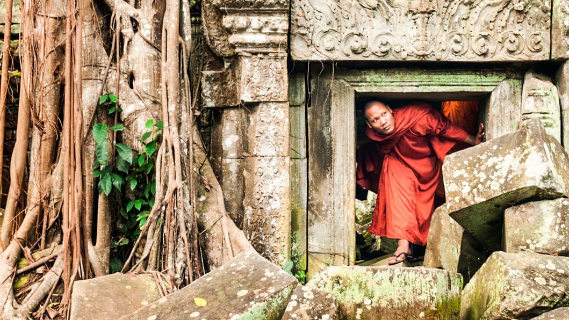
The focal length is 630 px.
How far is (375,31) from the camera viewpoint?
5062mm

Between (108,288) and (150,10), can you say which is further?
(150,10)

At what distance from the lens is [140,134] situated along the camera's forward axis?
182 inches

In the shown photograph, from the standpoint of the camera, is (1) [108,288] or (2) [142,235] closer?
(1) [108,288]

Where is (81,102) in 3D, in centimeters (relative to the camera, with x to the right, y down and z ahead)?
(-134, -38, 418)

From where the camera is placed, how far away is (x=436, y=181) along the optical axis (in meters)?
6.36

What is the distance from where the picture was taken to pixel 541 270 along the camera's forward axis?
3.11 m

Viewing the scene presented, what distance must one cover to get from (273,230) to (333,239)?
0.61m

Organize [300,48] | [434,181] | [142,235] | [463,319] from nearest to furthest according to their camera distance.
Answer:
[463,319], [142,235], [300,48], [434,181]

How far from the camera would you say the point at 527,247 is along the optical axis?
137 inches

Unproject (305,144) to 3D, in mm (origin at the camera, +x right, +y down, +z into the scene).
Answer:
(171, -125, 5172)

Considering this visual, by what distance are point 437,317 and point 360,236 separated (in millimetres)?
4498

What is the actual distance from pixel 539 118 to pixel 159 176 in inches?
119

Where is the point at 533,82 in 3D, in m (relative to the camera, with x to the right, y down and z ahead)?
(2.01, -0.62, 5.12)

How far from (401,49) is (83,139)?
2.53 metres

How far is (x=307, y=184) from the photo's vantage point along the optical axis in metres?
5.16

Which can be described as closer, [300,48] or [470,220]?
[470,220]

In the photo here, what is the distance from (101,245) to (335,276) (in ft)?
6.42

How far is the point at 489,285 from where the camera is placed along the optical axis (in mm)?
3179

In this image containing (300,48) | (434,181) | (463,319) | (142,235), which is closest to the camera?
(463,319)

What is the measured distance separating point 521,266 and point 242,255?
142cm

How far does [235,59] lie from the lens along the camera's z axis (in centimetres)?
505

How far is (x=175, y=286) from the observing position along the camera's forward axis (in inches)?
159
